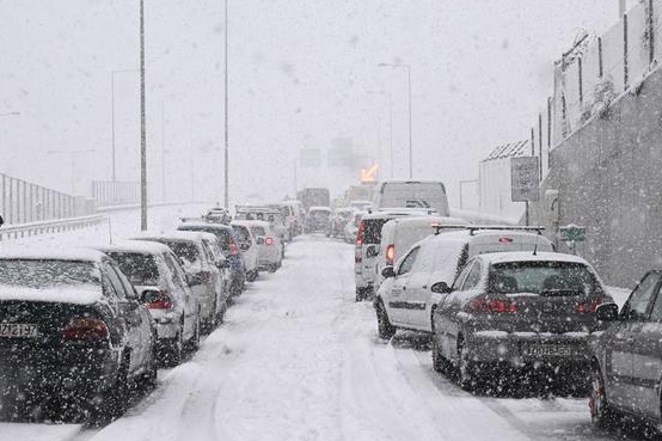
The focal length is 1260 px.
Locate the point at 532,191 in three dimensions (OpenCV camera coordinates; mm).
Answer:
(4037, -576, 25260)

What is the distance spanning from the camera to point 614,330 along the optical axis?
10.1 metres

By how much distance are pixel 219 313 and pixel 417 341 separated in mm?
3673

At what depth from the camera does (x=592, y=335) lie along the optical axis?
1240 cm

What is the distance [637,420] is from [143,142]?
25.5m

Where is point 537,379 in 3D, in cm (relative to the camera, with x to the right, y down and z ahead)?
(224, 173, 1375)

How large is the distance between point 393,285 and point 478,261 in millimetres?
4146

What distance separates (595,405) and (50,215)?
5885 centimetres

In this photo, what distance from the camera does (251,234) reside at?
3206 cm

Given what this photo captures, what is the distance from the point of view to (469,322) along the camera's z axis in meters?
12.6

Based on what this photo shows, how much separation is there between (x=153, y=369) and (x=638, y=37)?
47.4ft

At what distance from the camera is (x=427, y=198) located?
109ft

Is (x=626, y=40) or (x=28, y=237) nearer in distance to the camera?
(x=626, y=40)

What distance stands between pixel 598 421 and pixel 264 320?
11184 millimetres

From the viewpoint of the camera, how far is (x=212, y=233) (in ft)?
78.2

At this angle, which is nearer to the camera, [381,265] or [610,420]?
[610,420]

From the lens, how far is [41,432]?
9807mm

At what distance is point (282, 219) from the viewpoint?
4537cm

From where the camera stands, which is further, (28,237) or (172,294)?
(28,237)

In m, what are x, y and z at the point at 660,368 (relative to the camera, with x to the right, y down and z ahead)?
(2.29, 1.03, 8.82)

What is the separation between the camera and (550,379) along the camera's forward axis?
13667mm

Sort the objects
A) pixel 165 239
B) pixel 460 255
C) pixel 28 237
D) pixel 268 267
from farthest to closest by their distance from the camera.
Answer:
pixel 28 237 → pixel 268 267 → pixel 165 239 → pixel 460 255

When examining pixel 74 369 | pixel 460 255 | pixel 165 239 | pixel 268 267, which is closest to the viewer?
pixel 74 369
